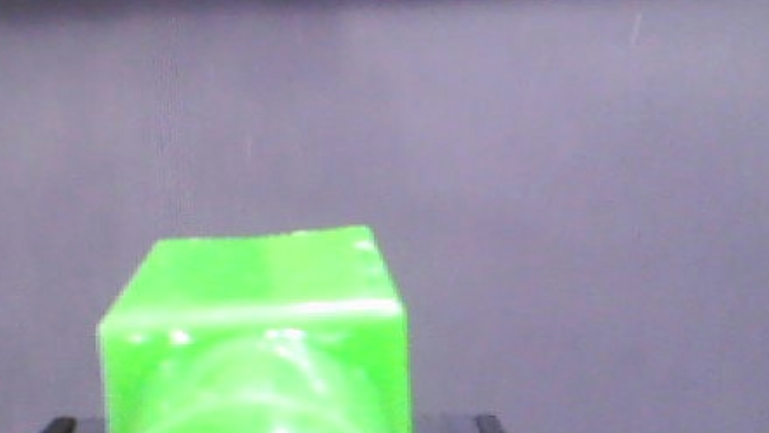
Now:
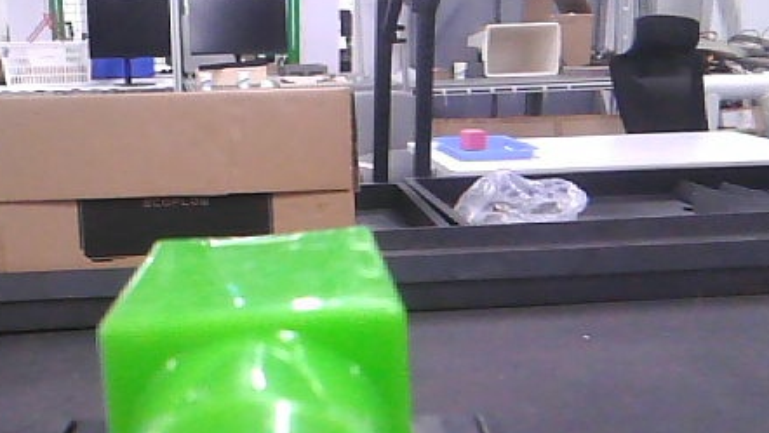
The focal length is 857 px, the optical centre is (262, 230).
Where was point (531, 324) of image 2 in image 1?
[565, 18]
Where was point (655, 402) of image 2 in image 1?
[725, 128]
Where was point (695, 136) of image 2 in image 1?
out of view
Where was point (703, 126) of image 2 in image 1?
out of view
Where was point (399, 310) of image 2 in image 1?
moved
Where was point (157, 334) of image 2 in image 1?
moved
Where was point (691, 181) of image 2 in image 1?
out of view
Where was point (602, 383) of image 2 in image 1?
[658, 101]
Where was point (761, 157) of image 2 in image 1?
out of view
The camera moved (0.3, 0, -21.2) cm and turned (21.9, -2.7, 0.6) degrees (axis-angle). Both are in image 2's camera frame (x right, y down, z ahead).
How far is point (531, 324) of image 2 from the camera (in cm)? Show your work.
Match in image 1: (565, 18)
Lens distortion: small
Corrected for the turn = (565, 18) rotated by (-21.9, 2.7, -0.6) degrees = (604, 346)
Shift in x = 604 - 531 = 73 px
Pixels from centre = 604 - 262 = 342 px
Depth = (focal length · move right - pixels from centre · move ahead) / shift = (857 · 0.3 - 342 · (-21.2)) / 73 = (257.1 - (-7250.4)) / 73 = 7507.5 / 73 = 102.8 cm
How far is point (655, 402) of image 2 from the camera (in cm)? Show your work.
Match in image 1: (725, 128)
Lens distortion: small
Corrected for the turn = (725, 128) rotated by (-21.9, 2.7, -0.6) degrees = (793, 458)
Shift in x = 793 - 655 = 138 px
Pixels from centre = 793 - 262 = 531 px
Depth = (focal length · move right - pixels from centre · move ahead) / shift = (857 · 0.3 - 531 · (-21.2)) / 138 = (257.1 - (-11257.2)) / 138 = 11514.3 / 138 = 83.4 cm
